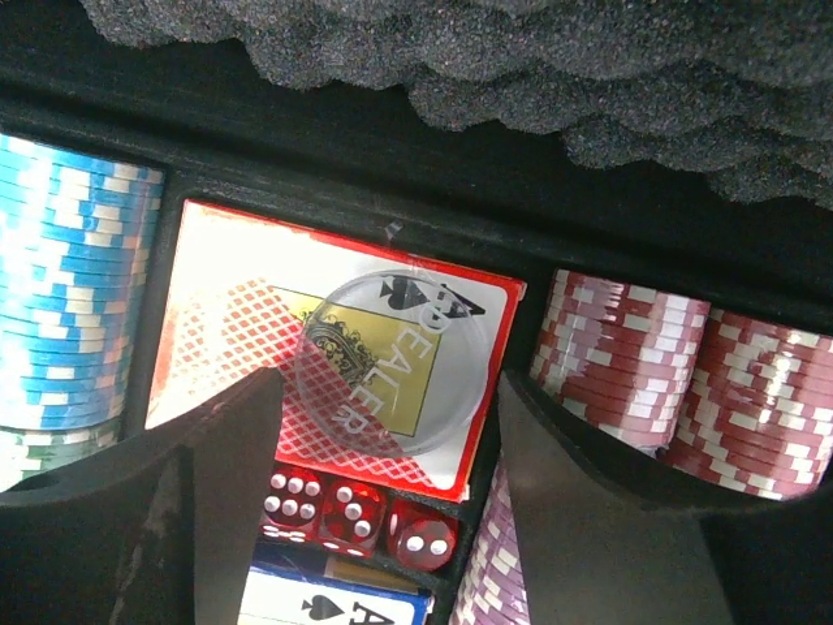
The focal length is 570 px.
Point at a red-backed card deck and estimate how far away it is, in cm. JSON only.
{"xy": [258, 267], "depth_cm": 14.8}
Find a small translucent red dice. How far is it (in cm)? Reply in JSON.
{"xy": [423, 530], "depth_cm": 16.3}
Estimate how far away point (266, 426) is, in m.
0.134
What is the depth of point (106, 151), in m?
0.132
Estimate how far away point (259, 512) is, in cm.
13.0
